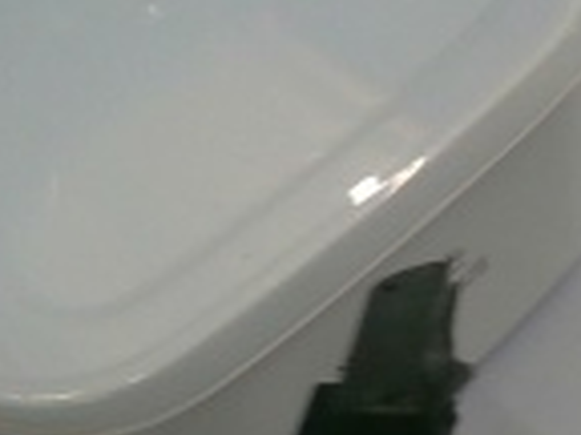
box pixel = (179, 86)
the spot at pixel (558, 62) distance from viewpoint = 4.8 in
